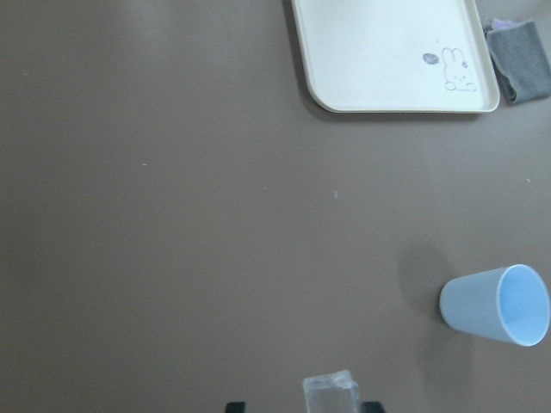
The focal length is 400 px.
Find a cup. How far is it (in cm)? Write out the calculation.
Pixel: (488, 316)
Endpoints: (488, 338), (504, 268)
Size in the image = √((504 - 488)² + (338 - 268)²) = 72 px
Physical size ≈ 7.3 cm
Distance = focal length × physical size / size in the image = 400 × 7.3 / 72 = 40.6 cm
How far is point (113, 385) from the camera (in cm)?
30.3
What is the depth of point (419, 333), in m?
0.43
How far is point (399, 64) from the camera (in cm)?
50.1
